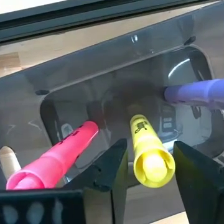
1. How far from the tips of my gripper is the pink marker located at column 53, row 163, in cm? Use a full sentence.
The pink marker located at column 53, row 163 lies roughly 5.2 centimeters from the fingertips.
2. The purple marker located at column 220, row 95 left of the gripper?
No
